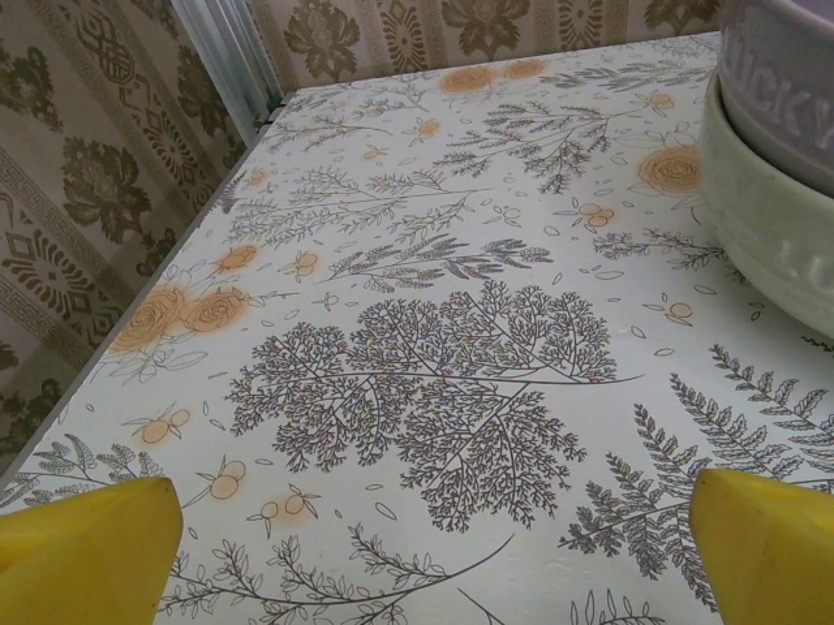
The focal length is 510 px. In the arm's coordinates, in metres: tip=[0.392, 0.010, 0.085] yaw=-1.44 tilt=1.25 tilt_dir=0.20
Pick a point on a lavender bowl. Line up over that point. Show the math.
Lavender bowl: at (777, 42)
Spot straight below the gripper: (481, 606)
Gap right in the picture ≈ 0.090 m
Gap up in the picture ≈ 0.086 m
Picture right, in the arm's axes = (cos(yaw), sin(yaw)) = (cos(-1.44), sin(-1.44)) = (0.130, -0.991)
Picture up, in the arm's axes = (-sin(yaw), cos(yaw)) = (0.991, 0.130)
Move = gap right × picture right + gap up × picture up = 0.090 × (0.130, -0.991) + 0.086 × (0.991, 0.130) = (0.097, -0.078) m
New position = tip + move = (0.392, 0.010) + (0.097, -0.078) = (0.489, -0.068) m
Distance to move = √(0.097² + (-0.078)²) = 0.124 m
Lined up before the move (within 0.02 m)? 0.124 ≥ 0.02, so no
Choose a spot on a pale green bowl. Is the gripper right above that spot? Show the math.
Pale green bowl: at (774, 222)
Spot straight below the gripper: (481, 606)
Gap right in the picture ≈ 0.094 m
Gap up in the picture ≈ 0.072 m
Picture right, in the arm's axes = (cos(yaw), sin(yaw)) = (cos(-1.44), sin(-1.44)) = (0.130, -0.991)
Picture up, in the arm's axes = (-sin(yaw), cos(yaw)) = (0.991, 0.130)
Move = gap right × picture right + gap up × picture up = 0.094 × (0.130, -0.991) + 0.072 × (0.991, 0.130) = (0.084, -0.084) m
New position = tip + move = (0.392, 0.010) + (0.084, -0.084) = (0.476, -0.074) m
Distance to move = √(0.084² + (-0.084)²) = 0.119 m
Lined up (within 0.02 m)? 0.119 ≥ 0.02, so no
